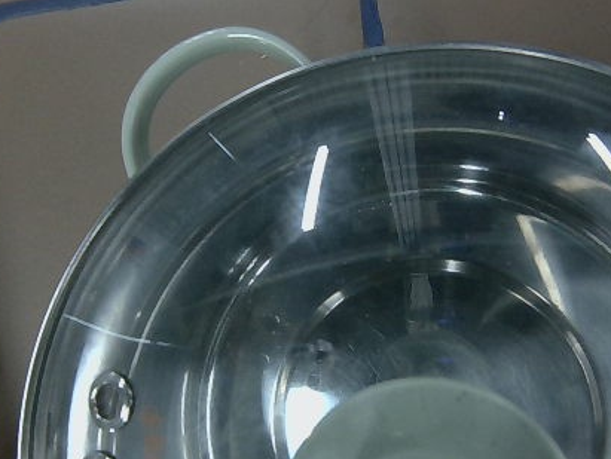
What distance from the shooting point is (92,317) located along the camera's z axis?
0.686 feet

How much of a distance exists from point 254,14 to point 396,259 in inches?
6.32

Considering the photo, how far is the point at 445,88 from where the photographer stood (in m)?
0.199

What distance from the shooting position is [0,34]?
0.377m

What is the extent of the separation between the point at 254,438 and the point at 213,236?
8.5 cm

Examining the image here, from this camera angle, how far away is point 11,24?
37.6 centimetres

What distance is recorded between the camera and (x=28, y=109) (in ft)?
1.216

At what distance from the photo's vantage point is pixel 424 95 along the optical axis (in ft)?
0.662

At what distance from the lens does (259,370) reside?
260 mm

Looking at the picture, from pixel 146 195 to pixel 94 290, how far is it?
0.032m

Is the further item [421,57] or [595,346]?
[595,346]

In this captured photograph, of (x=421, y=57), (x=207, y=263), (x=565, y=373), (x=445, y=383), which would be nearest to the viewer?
(x=445, y=383)

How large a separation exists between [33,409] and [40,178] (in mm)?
190

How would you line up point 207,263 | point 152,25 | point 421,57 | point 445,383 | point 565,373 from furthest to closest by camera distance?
point 152,25 > point 565,373 > point 207,263 > point 421,57 > point 445,383

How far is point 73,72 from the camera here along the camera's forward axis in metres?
0.367

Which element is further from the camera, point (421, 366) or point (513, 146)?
point (421, 366)

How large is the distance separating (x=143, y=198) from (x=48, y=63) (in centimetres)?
19.8

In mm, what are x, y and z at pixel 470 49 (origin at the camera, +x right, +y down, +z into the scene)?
(45, -49, 188)

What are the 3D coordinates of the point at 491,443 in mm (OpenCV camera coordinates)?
(40, 46, 146)

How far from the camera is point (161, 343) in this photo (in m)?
0.226

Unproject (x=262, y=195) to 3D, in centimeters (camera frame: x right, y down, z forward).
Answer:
(-1.4, -1.1, 22.4)

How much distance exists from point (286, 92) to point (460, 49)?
0.050m

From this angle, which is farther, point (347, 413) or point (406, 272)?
point (406, 272)
